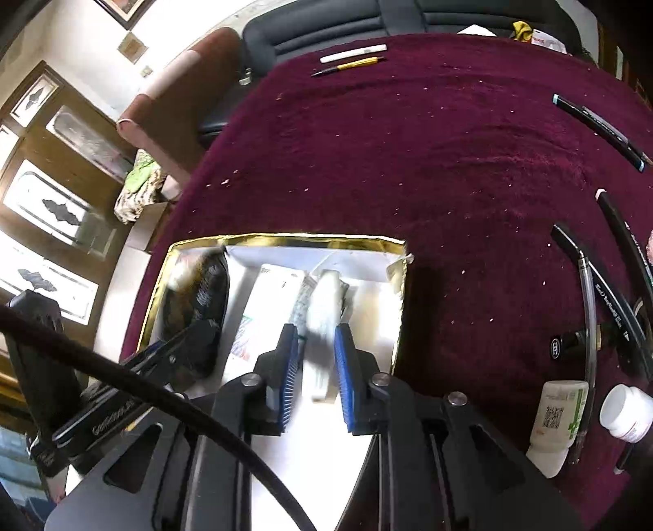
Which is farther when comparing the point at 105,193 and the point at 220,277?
the point at 105,193

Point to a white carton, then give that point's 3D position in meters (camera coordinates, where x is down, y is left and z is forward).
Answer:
(261,315), at (0.030, 0.033, 0.154)

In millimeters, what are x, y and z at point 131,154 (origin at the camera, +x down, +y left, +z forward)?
(-1322, 2135, 2136)

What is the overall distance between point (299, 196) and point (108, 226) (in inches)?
113.63

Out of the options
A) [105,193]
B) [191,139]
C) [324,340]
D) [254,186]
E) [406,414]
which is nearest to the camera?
[406,414]

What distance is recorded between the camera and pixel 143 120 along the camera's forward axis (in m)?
0.78

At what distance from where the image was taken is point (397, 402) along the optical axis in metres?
0.07

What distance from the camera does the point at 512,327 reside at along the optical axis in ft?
0.38

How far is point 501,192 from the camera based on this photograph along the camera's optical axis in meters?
0.15

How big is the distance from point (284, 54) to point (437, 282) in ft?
4.64

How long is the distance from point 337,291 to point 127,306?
2286 millimetres

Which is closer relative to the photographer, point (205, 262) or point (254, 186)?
point (205, 262)

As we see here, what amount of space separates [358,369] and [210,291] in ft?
0.46

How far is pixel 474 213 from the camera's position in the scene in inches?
5.99

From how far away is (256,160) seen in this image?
0.29m

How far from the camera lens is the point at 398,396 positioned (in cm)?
7.0

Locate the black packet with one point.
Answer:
[196,302]

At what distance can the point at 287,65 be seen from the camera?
399mm

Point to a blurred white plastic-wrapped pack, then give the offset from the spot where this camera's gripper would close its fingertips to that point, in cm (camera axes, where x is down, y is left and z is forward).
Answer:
(323, 311), offset (-1.2, -0.4, 1.2)

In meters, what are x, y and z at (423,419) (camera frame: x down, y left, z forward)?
(0.047, -0.034, 0.062)
